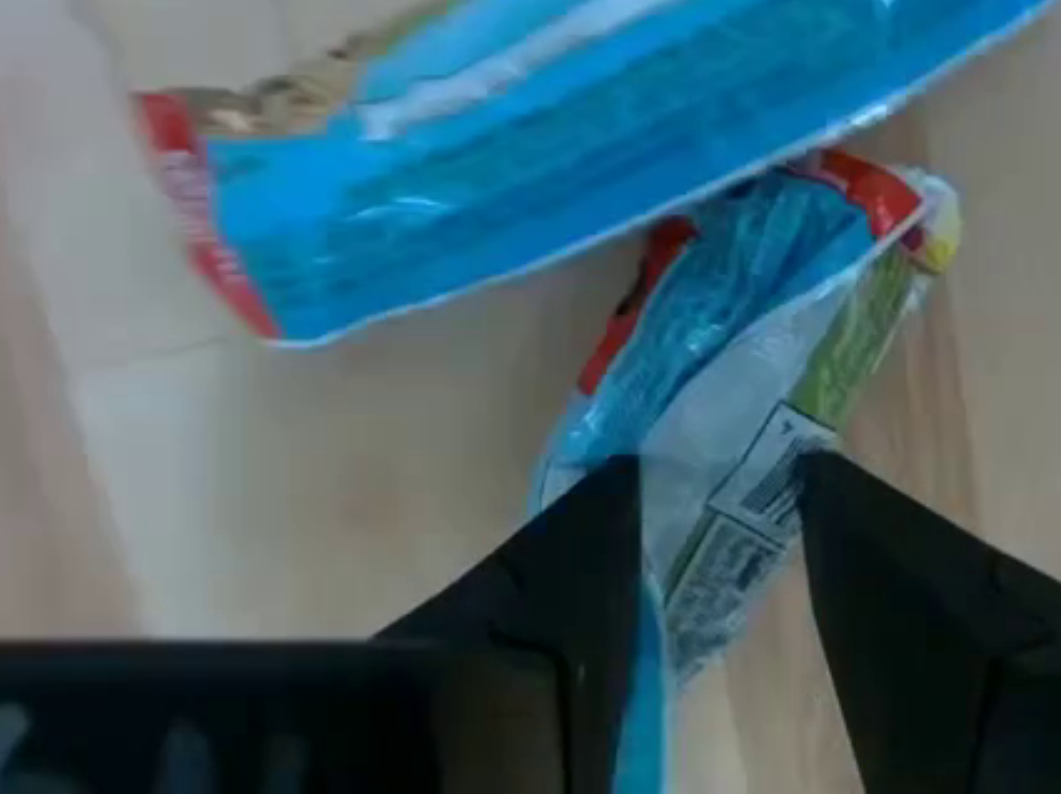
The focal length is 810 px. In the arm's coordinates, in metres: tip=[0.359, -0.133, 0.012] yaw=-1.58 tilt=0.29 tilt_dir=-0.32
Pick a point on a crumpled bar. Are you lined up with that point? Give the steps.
Crumpled bar: at (760, 383)
Spot straight below the gripper: (727, 493)
Offset right in the image ≈ 0.003 m
Offset up in the image ≈ 0.016 m
Image right, in the arm's axes = (cos(yaw), sin(yaw)) = (cos(-1.58), sin(-1.58)) = (-0.009, -1.000)
Image up, in the arm's axes = (-sin(yaw), cos(yaw)) = (1.000, -0.009)
Move = offset right * image right + offset up * image up = 0.003 * (-0.009, -1.000) + 0.016 * (1.000, -0.009) = (0.016, -0.003) m
Target = tip + move = (0.359, -0.133) + (0.016, -0.003) = (0.375, -0.136) m
Distance to move = sqrt(0.016^2 + (-0.003)^2) = 0.016 m
Lined up (within 0.02 m)? 0.016 < 0.02, so yes
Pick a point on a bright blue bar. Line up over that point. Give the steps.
Bright blue bar: at (595, 81)
Spot straight below the gripper: (727, 493)
Offset right in the image ≈ -0.017 m
Offset up in the image ≈ 0.052 m
Image right, in the arm's axes = (cos(yaw), sin(yaw)) = (cos(-1.58), sin(-1.58)) = (-0.009, -1.000)
Image up, in the arm's axes = (-sin(yaw), cos(yaw)) = (1.000, -0.009)
Move = offset right * image right + offset up * image up = -0.017 * (-0.009, -1.000) + 0.052 * (1.000, -0.009) = (0.052, 0.017) m
Target = tip + move = (0.359, -0.133) + (0.052, 0.017) = (0.411, -0.116) m
Distance to move = sqrt(0.052^2 + 0.017^2) = 0.055 m
Already lined up (within 0.02 m)? 0.055 >= 0.02, so no
